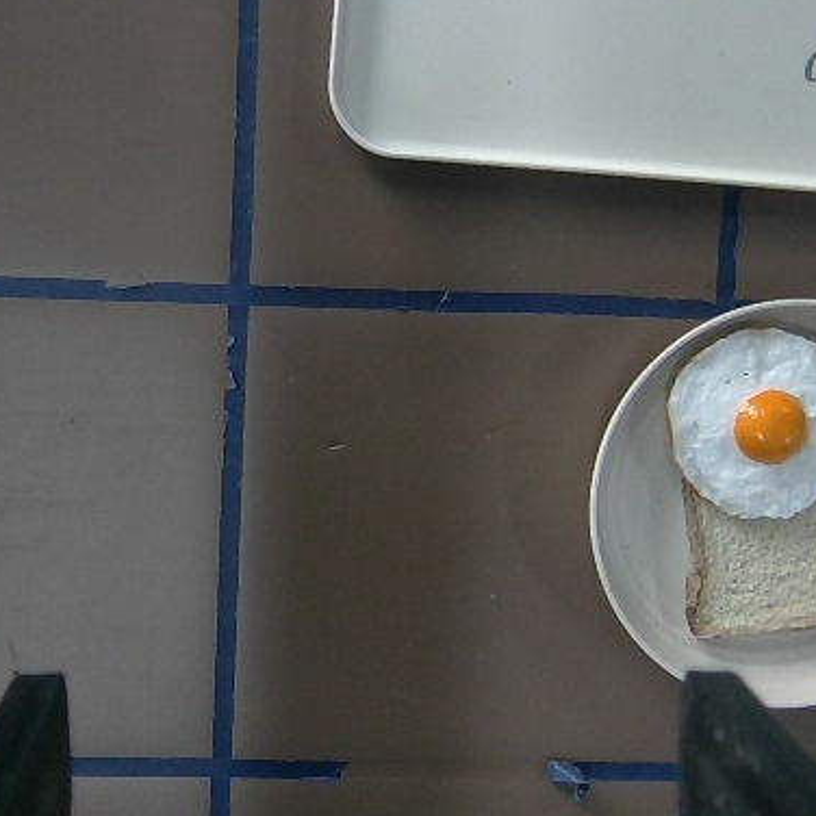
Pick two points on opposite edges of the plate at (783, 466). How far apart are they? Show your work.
Actual span ≈ 19.9 cm
Endpoints: (783, 302), (783, 706)
Span in the image = 706 - 302 = 404 px
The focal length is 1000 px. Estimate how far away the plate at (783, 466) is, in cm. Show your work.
Depth = focal length × actual span / span in the image = 1000 × 19.9 / 404 = 49.3 cm
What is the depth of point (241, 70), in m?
0.48
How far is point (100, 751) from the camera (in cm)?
50.6
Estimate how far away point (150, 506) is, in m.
0.50
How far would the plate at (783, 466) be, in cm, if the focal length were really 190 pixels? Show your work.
Depth = focal length × actual span / span in the image = 190 × 19.9 / 404 = 9.4 cm
